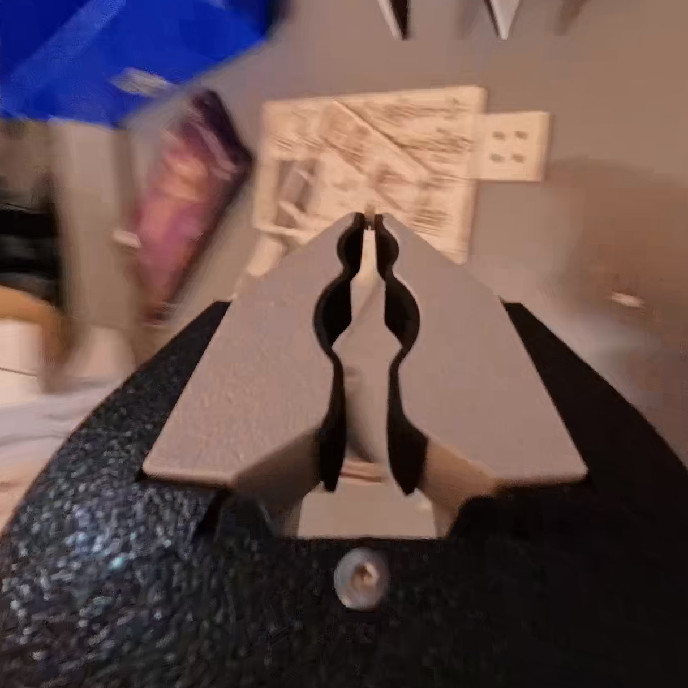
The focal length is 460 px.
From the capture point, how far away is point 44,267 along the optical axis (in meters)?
1.950

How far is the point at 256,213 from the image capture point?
334 millimetres

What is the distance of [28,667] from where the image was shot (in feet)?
0.169

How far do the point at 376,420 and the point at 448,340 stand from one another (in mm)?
205

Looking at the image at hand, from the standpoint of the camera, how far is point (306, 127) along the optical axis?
11.22 inches

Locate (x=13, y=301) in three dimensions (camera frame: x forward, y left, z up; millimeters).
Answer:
(371, 259, 39)

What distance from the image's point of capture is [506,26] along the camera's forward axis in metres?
0.150

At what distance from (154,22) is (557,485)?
1.097 ft

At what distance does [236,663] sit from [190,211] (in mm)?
358

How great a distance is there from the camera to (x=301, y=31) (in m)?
0.279

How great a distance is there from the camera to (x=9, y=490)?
367mm

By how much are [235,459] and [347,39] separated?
279mm

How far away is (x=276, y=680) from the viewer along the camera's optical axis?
0.163 feet

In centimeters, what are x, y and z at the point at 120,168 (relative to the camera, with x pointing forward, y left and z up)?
(46.7, 23.5, 19.0)

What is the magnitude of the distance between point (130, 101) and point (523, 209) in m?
0.378

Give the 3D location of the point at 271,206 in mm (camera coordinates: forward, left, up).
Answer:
(321, 52, 104)

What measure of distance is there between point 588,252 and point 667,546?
16.3 centimetres

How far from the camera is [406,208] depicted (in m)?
0.246
